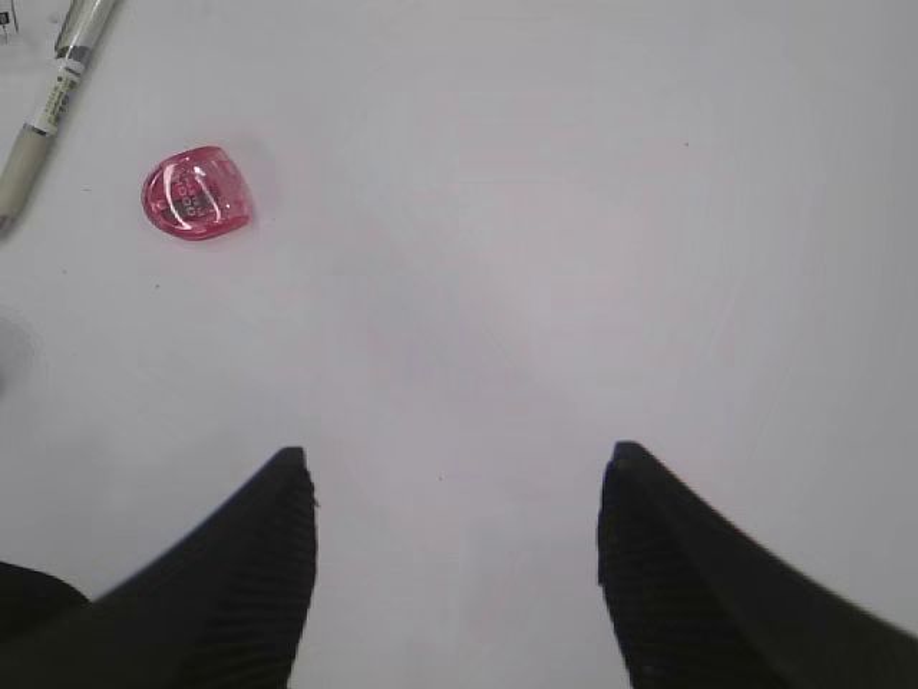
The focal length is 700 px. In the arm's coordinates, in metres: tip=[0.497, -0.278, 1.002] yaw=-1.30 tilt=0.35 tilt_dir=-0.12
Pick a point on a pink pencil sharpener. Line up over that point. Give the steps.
Pink pencil sharpener: pixel (195, 194)
Spot straight below the gripper: (384, 323)
Error right in the image ≈ -0.080 m
Error up in the image ≈ 0.059 m
Image right, in the arm's axes = (cos(yaw), sin(yaw)) = (cos(-1.30), sin(-1.30)) = (0.267, -0.964)
Image up, in the arm's axes = (-sin(yaw), cos(yaw)) = (0.964, 0.267)
Move = error right × image right + error up × image up = -0.080 × (0.267, -0.964) + 0.059 × (0.964, 0.267) = (0.036, 0.093) m
New position = tip + move = (0.497, -0.278) + (0.036, 0.093) = (0.533, -0.185) m
Length of the move = √(0.036² + 0.093²) = 0.100 m
Lined up before the move (within 0.02 m)? 0.100 ≥ 0.02, so no
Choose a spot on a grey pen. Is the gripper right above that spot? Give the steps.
Grey pen: pixel (20, 158)
Spot straight below the gripper: (384, 323)
Error right in the image ≈ -0.152 m
Error up in the image ≈ 0.074 m
Image right, in the arm's axes = (cos(yaw), sin(yaw)) = (cos(-1.30), sin(-1.30)) = (0.267, -0.964)
Image up, in the arm's axes = (-sin(yaw), cos(yaw)) = (0.964, 0.267)
Move = error right × image right + error up × image up = -0.152 × (0.267, -0.964) + 0.074 × (0.964, 0.267) = (0.031, 0.166) m
New position = tip + move = (0.497, -0.278) + (0.031, 0.166) = (0.528, -0.112) m
Length of the move = √(0.031² + 0.166²) = 0.169 m
Lined up (within 0.02 m)? 0.169 ≥ 0.02, so no
